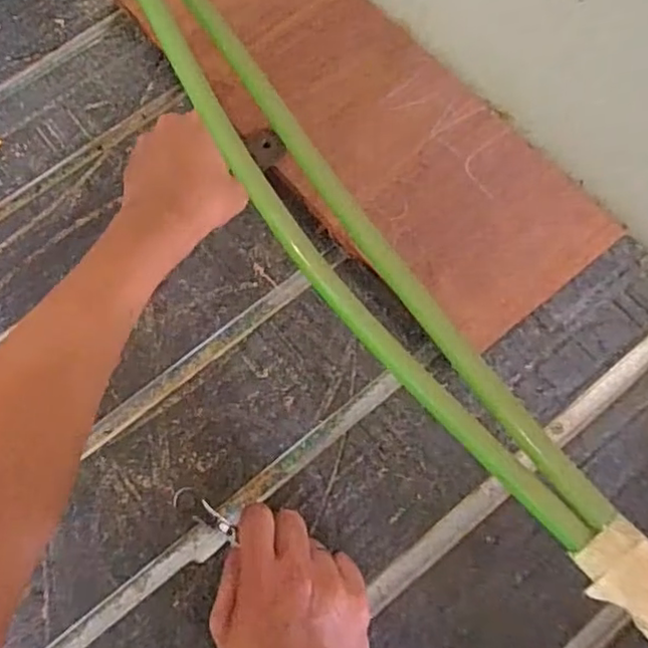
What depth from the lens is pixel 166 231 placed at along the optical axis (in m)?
0.377

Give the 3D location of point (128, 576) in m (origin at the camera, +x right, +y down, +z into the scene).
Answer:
(-0.137, 0.171, 0.429)

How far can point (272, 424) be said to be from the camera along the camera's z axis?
1.550ft

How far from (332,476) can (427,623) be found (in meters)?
0.107

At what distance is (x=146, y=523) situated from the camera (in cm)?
43.9

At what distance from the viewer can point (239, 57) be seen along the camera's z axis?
8.84 inches

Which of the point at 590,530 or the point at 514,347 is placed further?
the point at 514,347

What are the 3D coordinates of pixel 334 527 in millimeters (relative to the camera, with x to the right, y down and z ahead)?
(0, 137, 459)

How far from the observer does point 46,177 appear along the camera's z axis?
0.494m

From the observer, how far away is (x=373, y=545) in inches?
18.15

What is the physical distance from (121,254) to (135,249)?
0.042 ft

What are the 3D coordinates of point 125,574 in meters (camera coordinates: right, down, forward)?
(-0.139, 0.170, 0.428)

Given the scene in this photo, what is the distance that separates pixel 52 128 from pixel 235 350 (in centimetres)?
25.2

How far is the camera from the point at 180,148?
1.327 ft

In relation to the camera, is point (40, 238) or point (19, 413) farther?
point (40, 238)

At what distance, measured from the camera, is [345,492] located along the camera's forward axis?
18.46 inches

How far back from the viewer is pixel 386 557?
18.17 inches

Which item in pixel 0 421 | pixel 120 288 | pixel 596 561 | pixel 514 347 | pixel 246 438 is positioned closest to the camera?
pixel 596 561

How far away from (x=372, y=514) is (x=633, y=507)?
182 millimetres

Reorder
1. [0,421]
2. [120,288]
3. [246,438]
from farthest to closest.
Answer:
[246,438] → [120,288] → [0,421]

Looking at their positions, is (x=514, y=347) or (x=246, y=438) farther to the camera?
(x=514, y=347)

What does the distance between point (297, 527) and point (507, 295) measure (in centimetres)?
22.8

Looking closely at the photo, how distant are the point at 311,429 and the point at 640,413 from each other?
234 millimetres
